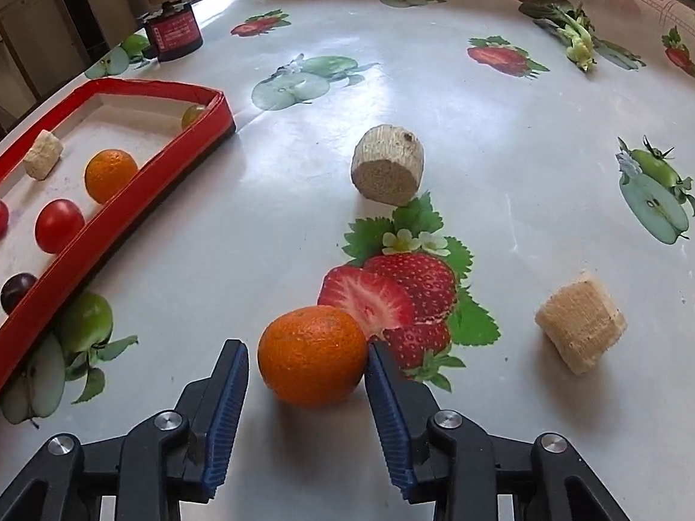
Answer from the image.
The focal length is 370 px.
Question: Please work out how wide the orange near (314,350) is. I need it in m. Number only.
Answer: 0.034

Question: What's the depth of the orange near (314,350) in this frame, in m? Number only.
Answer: 0.106

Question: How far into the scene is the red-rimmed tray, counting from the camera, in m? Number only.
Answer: 0.163

